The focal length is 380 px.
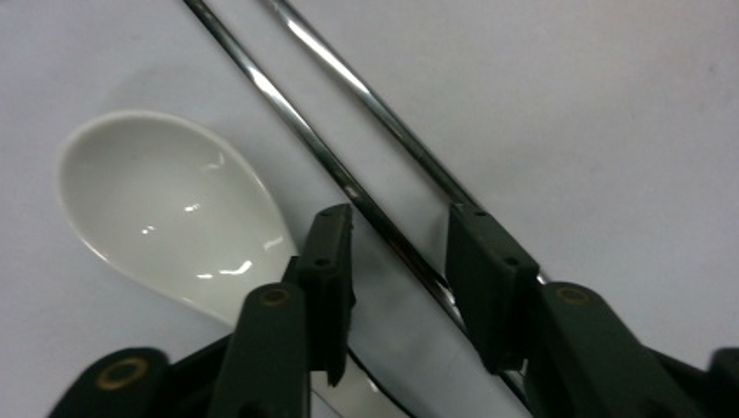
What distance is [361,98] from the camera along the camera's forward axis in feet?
0.35

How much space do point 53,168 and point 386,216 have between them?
93 millimetres

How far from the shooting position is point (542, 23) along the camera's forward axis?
0.11 meters

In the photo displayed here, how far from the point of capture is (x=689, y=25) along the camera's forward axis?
0.359ft

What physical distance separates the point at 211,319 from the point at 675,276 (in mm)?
140

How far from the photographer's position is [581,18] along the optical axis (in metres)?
0.11

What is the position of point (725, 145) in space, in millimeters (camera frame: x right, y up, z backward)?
(109, 19, -114)

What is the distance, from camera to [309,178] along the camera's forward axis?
107 millimetres

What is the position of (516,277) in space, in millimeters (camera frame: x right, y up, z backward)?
(24, -11, -61)

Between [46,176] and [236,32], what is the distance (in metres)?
0.07

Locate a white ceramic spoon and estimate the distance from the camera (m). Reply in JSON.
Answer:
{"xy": [164, 209], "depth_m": 0.094}

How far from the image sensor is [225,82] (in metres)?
0.10

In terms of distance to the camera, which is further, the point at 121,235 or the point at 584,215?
the point at 584,215

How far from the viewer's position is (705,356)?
122mm

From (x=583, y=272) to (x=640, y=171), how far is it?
3.5 cm

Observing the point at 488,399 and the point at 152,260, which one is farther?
the point at 488,399

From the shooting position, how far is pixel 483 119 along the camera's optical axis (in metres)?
0.11
